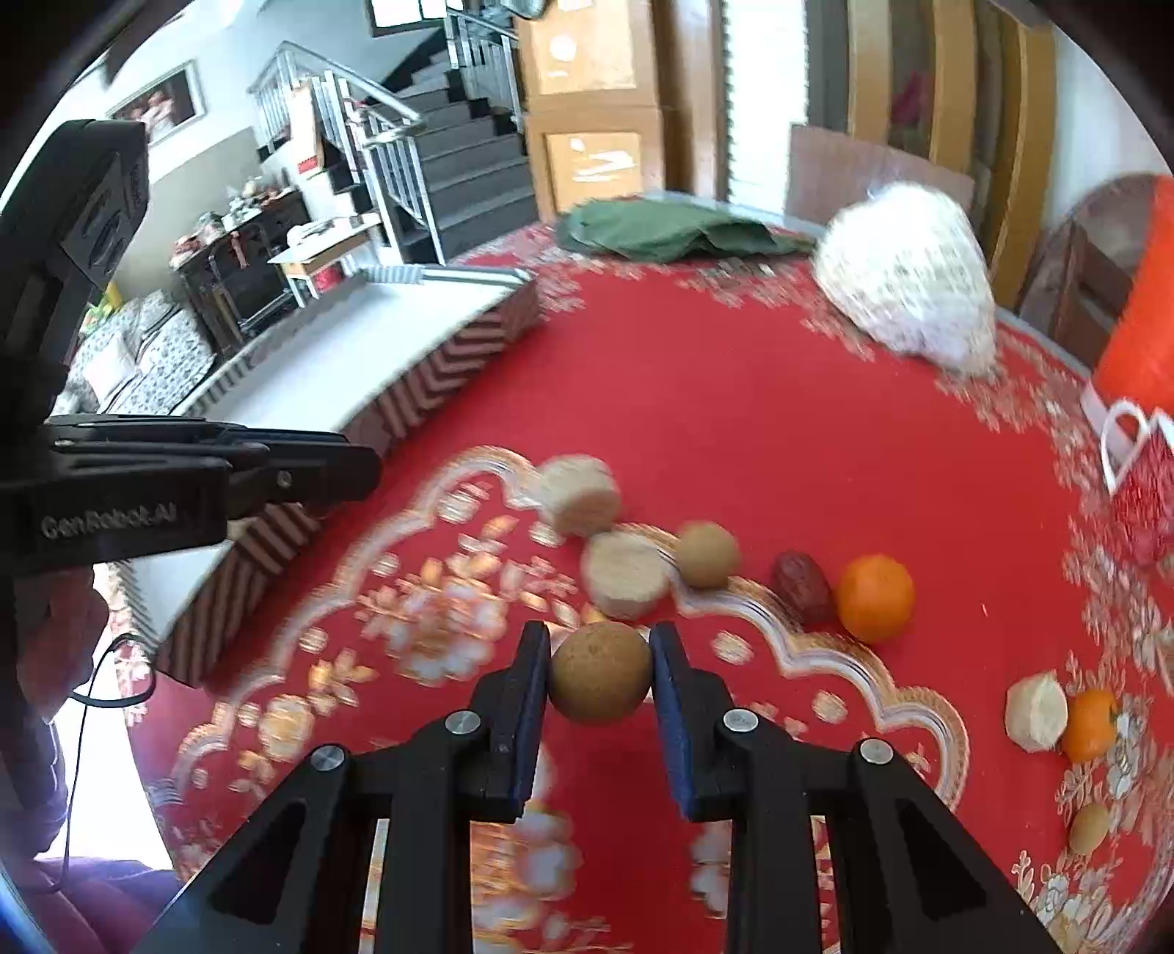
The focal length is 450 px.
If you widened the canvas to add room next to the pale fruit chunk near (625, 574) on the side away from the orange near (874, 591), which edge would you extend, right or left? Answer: Left
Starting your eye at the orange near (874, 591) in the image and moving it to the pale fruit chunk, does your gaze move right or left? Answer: Left
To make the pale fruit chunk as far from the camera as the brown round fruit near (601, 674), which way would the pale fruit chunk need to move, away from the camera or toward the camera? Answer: Toward the camera
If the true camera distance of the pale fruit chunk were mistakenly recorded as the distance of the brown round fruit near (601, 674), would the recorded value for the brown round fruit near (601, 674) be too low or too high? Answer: Too high
